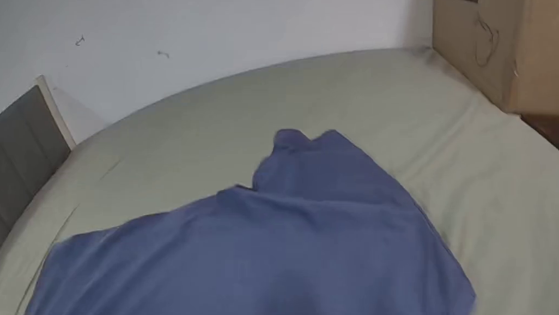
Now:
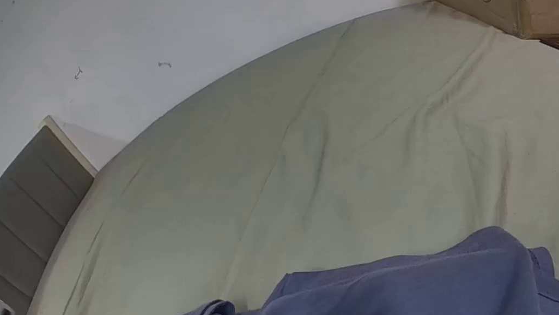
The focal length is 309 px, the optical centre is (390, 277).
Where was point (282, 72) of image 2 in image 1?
[273, 94]
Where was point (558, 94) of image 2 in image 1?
[522, 182]
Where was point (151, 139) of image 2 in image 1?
[134, 127]
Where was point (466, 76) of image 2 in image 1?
[442, 147]
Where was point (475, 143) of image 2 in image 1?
[434, 225]
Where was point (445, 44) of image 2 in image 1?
[432, 104]
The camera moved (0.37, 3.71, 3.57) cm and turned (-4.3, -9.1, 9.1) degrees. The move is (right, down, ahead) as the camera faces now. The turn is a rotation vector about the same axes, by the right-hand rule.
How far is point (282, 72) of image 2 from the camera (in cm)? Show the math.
In image 1: (273, 94)
Lens distortion: too large to triangulate
Estimated depth ≈ 57.1 cm
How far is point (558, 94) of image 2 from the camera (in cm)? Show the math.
In image 1: (522, 182)
Lens distortion: too large to triangulate
Estimated depth ≈ 28.8 cm
